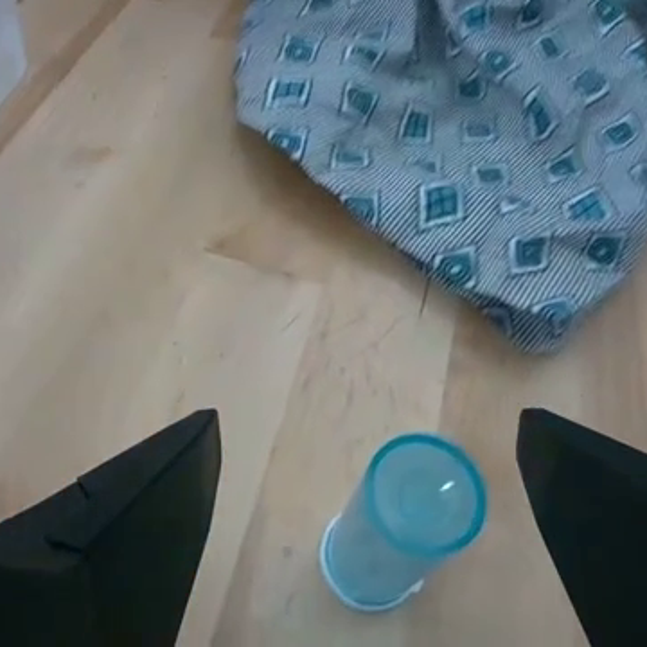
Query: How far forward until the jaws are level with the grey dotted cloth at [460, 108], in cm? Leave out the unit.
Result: 17.5
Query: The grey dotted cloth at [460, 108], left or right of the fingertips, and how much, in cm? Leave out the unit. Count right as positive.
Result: 5.1
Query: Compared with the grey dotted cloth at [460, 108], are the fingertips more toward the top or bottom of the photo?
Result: bottom
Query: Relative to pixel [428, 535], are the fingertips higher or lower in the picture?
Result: higher
